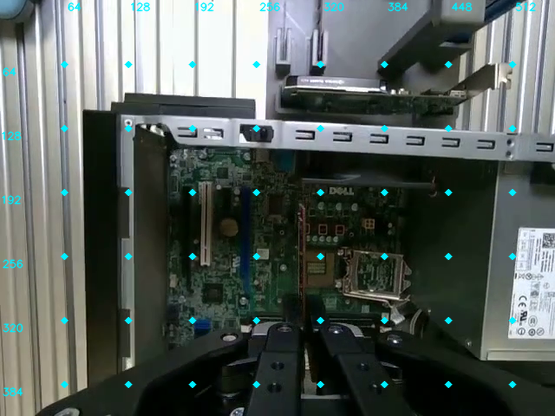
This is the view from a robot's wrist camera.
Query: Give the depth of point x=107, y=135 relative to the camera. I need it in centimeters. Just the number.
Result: 19.9
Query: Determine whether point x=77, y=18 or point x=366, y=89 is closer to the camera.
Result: point x=366, y=89
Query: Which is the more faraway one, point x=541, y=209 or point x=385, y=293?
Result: point x=385, y=293
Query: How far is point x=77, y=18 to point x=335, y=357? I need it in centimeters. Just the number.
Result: 41.3
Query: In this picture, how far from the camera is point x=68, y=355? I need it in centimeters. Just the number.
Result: 38.3
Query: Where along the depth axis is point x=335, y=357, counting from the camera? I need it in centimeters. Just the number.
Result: 9.5
